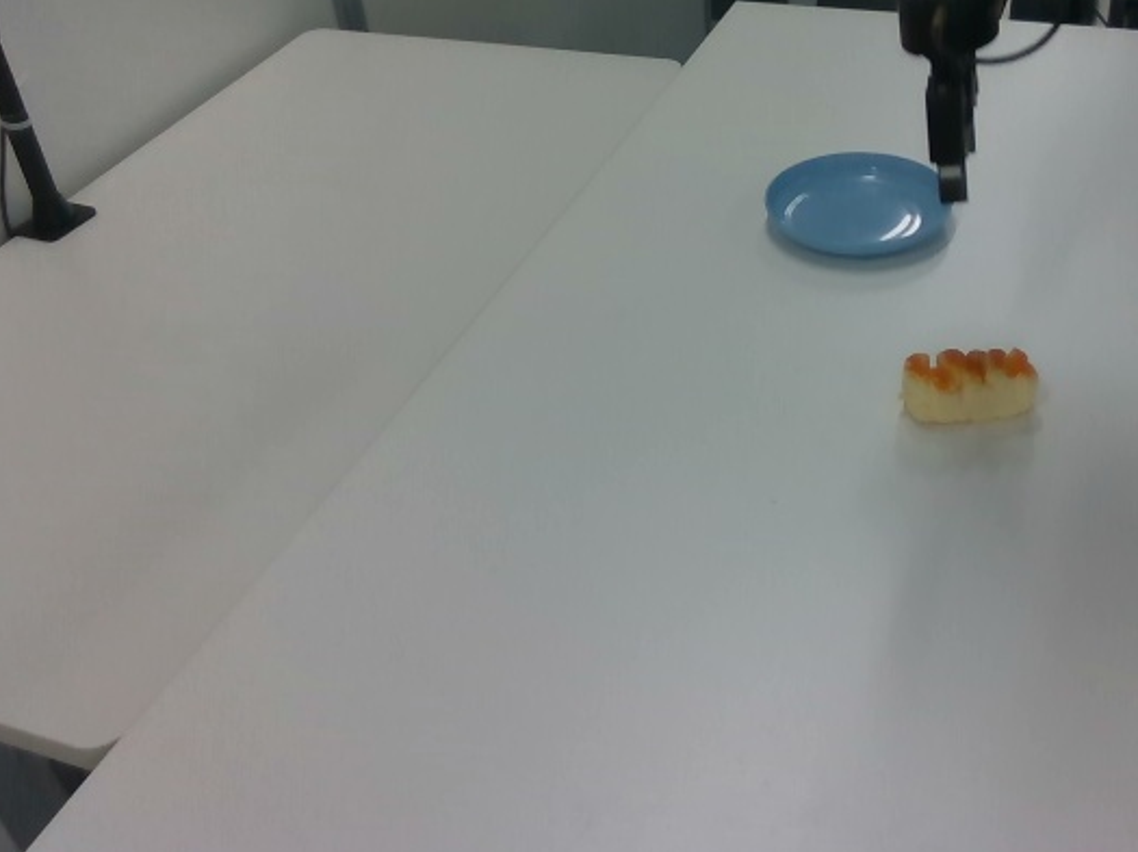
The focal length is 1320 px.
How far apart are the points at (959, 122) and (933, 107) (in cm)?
2.3
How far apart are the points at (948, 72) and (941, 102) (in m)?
0.033
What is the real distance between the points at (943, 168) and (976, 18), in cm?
11.5
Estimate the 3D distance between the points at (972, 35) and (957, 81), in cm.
3.5
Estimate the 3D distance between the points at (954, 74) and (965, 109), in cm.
3.1
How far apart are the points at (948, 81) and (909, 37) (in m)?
0.046
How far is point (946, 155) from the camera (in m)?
1.006
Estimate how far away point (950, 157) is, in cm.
100.6
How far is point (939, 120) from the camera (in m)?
0.995
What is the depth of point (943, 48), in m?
0.998
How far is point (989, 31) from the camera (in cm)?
100.0
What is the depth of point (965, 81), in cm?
102.5
